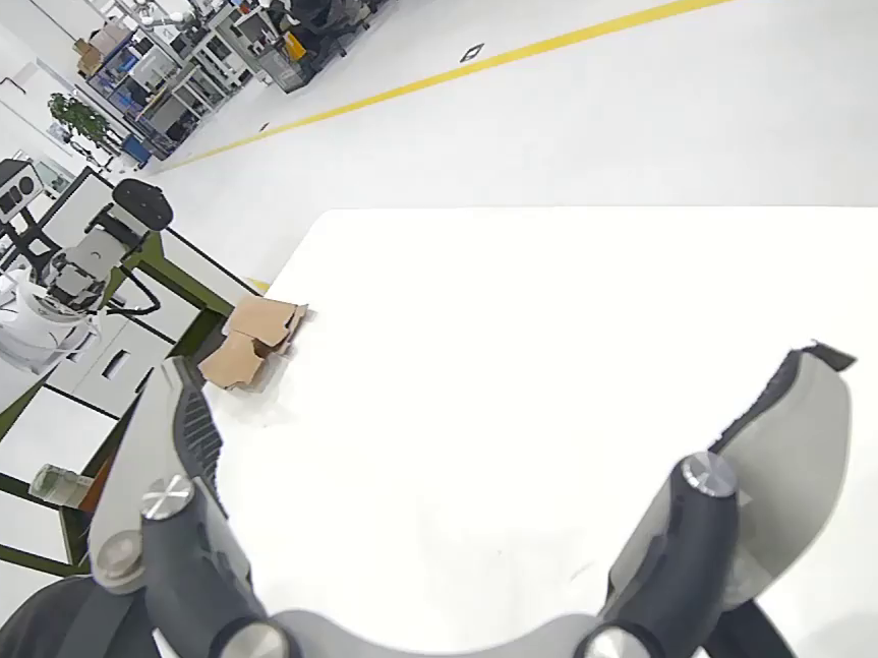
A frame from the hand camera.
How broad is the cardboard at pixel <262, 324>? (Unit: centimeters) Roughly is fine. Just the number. 14
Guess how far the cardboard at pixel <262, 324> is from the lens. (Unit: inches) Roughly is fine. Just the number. 27
